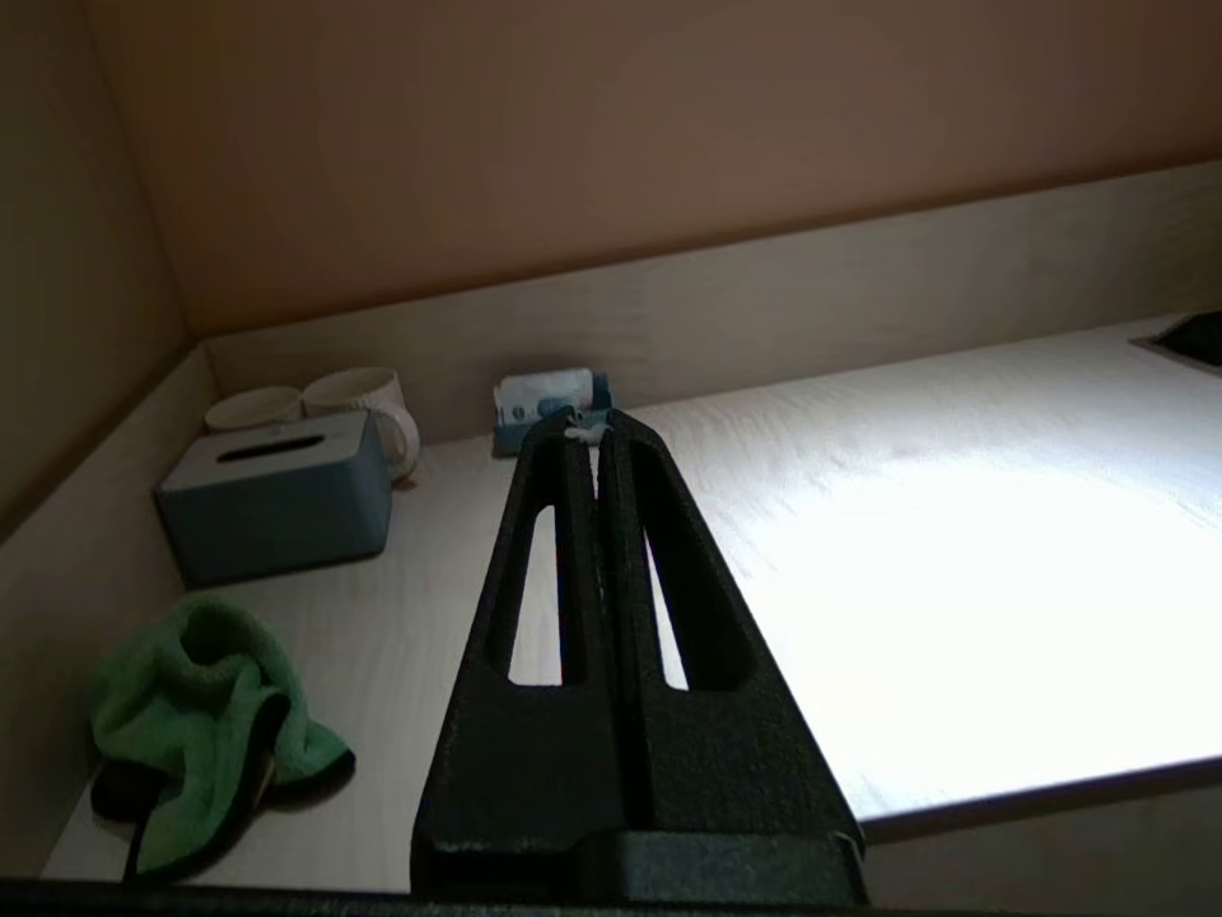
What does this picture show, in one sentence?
It shows a black gripper over a light-coloured table holding a few household items, including a tissue box, mugs and a green cloth.

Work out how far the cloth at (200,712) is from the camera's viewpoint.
around 45.4 centimetres

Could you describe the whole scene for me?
A black two-fingered gripper points out over a pale work surface with low raised borders, with a brownish-orange wall behind it. On the left are a crumpled green cloth with dark edging, a blue-grey tissue box and two whitish mugs, while a small blue and white item sits near the back. A bright patch of light falls on the mostly empty right side.

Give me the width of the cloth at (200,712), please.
around 13.7 centimetres

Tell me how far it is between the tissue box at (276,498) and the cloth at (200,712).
around 20.7 centimetres

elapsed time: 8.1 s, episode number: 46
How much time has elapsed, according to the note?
8.1 s

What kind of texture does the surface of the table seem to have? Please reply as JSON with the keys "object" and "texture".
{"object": "table", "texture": "faint pale wood grain"}

